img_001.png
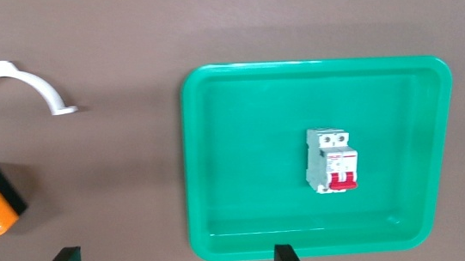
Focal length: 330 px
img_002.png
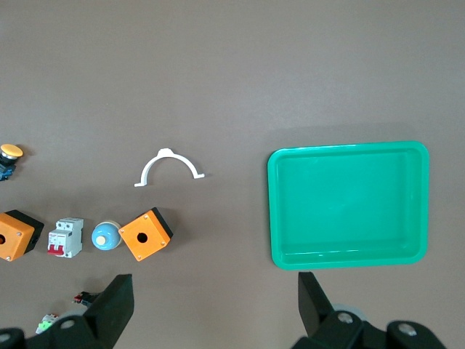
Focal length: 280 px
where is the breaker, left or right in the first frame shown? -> right
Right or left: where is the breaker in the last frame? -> left
